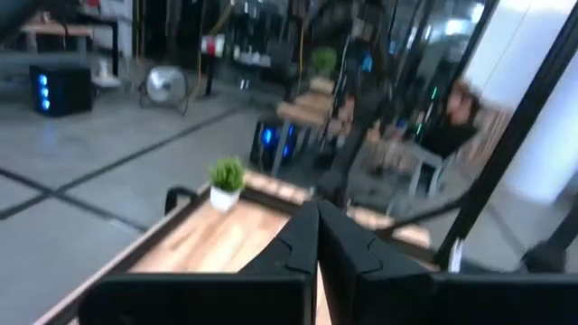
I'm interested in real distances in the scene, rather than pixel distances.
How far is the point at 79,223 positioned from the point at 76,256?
0.270 meters

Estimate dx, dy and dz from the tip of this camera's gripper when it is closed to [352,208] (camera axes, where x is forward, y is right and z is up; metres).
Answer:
(0.854, 0.193, -0.122)

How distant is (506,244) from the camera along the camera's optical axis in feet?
8.469

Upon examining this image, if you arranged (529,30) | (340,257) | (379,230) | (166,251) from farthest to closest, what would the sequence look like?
(529,30), (379,230), (166,251), (340,257)

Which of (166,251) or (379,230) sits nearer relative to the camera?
(166,251)

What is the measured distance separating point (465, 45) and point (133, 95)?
4.124m

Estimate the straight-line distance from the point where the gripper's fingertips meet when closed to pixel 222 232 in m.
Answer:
0.680

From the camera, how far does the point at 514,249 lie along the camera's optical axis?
2.534m

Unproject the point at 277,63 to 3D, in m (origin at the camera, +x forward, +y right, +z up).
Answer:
(4.008, -0.179, 1.392)

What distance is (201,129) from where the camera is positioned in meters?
3.287

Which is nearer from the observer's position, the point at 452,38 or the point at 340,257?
the point at 340,257

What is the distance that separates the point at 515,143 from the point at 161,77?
365.0cm

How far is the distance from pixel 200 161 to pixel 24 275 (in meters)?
1.489

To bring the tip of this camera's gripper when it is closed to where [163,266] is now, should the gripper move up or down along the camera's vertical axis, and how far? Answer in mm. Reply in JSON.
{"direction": "down", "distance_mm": 195}

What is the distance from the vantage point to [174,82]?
12.498 feet

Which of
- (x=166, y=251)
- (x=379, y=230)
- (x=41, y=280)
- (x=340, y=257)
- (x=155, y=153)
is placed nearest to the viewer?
(x=340, y=257)

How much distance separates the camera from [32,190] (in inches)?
73.26

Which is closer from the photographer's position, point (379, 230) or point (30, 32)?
point (379, 230)

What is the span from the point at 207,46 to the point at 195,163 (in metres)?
1.850

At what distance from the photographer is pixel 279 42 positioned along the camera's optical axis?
12.911ft

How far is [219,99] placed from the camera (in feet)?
14.332

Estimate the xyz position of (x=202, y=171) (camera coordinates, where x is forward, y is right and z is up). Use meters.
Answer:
(2.538, -0.763, -0.060)

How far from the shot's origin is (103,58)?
365.7 cm

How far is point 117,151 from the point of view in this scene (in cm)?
249.7

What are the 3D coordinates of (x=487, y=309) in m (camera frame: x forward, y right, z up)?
(0.036, 0.024, -0.018)

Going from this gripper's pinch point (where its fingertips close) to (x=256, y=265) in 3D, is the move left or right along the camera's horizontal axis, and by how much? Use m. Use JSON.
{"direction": "left", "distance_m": 0.017}

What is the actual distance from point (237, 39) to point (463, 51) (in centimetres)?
283.8
